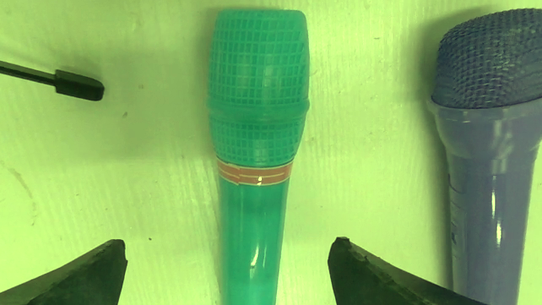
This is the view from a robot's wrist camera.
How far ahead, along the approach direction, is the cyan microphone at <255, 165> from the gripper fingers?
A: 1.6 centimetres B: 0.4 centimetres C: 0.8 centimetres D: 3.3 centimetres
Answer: D
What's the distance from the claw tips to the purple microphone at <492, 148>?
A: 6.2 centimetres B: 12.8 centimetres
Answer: B
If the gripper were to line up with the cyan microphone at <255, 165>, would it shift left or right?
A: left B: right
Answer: B
